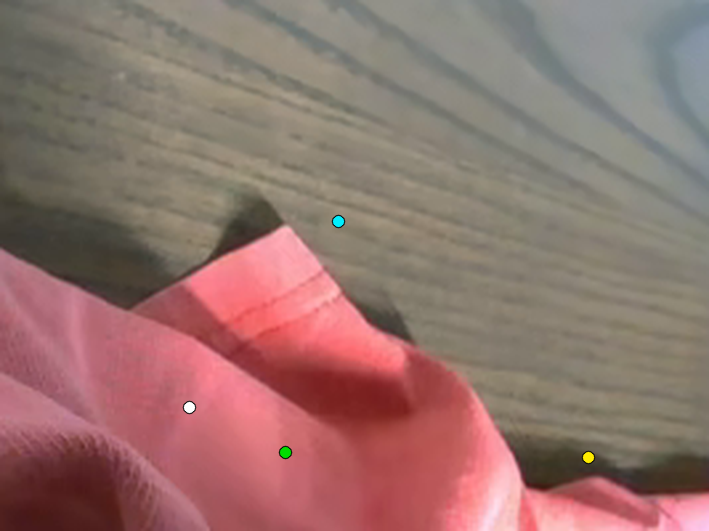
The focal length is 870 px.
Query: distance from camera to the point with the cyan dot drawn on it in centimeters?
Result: 21.3cm
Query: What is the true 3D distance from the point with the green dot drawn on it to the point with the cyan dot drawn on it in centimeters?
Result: 5.9cm
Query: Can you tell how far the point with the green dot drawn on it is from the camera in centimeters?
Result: 18.5cm
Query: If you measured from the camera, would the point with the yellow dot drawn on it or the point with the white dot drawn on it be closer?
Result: the point with the white dot drawn on it
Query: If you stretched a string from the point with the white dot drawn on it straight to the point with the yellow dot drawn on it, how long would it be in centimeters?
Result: 15.2cm
